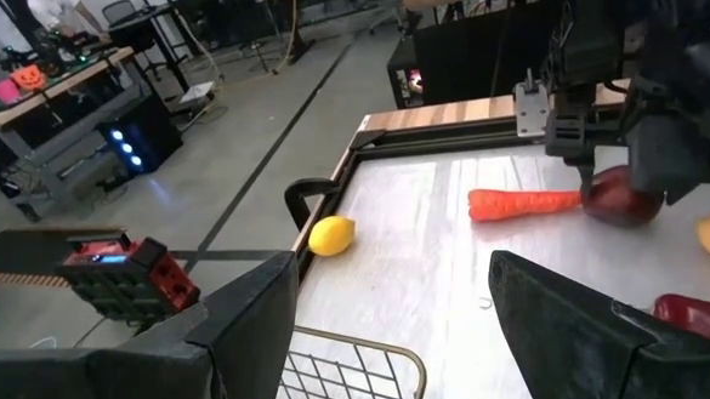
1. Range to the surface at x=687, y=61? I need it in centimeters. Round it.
The depth of the surface at x=687, y=61 is 28 cm.
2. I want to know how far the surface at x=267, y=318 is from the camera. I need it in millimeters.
The camera sees the surface at x=267, y=318 at a depth of 80 mm.
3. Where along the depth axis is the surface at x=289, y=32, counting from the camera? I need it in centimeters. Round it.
The surface at x=289, y=32 is at a depth of 498 cm.
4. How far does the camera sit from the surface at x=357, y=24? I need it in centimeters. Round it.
The range from the camera to the surface at x=357, y=24 is 499 cm.
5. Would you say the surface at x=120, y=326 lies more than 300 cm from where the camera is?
no
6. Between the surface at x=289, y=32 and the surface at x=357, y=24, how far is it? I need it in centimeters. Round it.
The straight-line distance between the surface at x=357, y=24 and the surface at x=289, y=32 is 87 cm.
